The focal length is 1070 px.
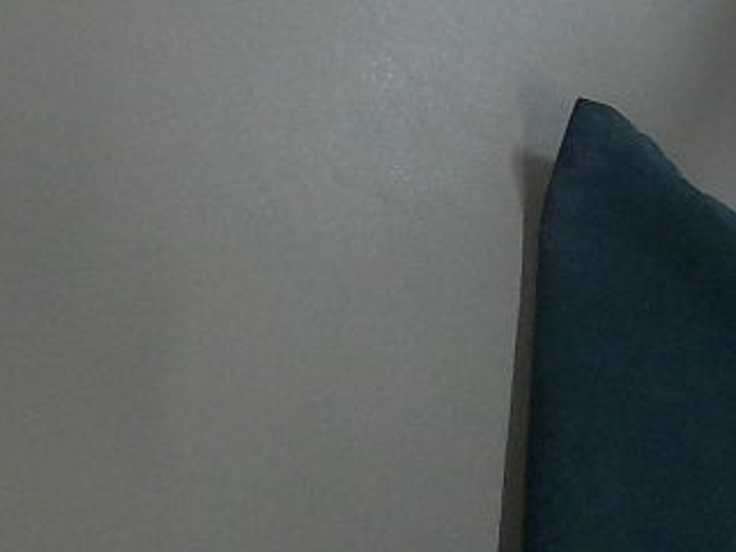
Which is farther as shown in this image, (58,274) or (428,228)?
(428,228)

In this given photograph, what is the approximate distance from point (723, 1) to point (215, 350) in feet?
0.778

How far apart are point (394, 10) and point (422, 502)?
0.469ft

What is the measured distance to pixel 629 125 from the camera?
335 mm

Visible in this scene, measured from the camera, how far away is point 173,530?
0.809 ft

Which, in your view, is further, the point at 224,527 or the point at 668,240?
the point at 668,240

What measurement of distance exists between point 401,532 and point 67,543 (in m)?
0.083

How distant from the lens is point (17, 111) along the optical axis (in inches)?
10.08

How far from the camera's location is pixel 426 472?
0.918 feet

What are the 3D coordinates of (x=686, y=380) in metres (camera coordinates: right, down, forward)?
(0.095, 0.031, 0.322)

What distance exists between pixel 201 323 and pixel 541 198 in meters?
0.117

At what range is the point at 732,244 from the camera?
0.330 m

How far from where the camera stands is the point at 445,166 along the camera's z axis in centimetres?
30.9

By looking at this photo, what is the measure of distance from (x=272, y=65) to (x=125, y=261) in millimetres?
72

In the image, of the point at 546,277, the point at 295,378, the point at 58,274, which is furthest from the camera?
the point at 546,277

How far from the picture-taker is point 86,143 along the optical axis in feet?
0.859

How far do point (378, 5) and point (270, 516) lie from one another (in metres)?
0.151

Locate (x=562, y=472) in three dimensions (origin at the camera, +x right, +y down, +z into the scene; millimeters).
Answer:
(53, 53, 295)

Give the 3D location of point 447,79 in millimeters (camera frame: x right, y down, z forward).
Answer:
(24, -59, 318)

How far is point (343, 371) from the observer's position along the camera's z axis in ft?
0.908

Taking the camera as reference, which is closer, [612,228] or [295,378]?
[295,378]

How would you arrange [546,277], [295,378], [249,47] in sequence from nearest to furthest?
[295,378] → [249,47] → [546,277]

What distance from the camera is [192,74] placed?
0.919ft
